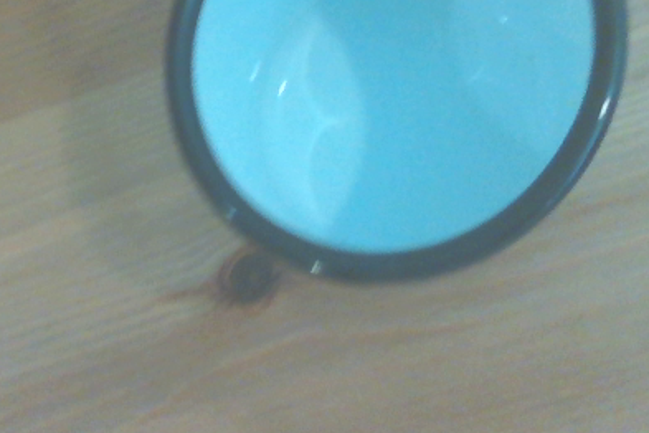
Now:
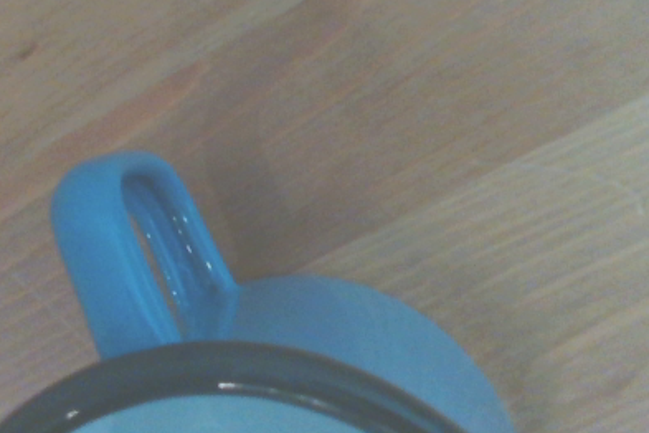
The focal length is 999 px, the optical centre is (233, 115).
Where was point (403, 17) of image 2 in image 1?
out of view
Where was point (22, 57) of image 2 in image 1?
out of view
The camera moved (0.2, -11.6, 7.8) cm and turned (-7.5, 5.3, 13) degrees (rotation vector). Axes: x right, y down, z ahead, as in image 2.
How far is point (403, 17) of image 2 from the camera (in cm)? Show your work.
Match in image 1: out of view, so can't triangulate
Depth ≈ 19.3 cm
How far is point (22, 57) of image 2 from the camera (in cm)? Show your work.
Match in image 1: out of view, so can't triangulate
Depth ≈ 20.8 cm
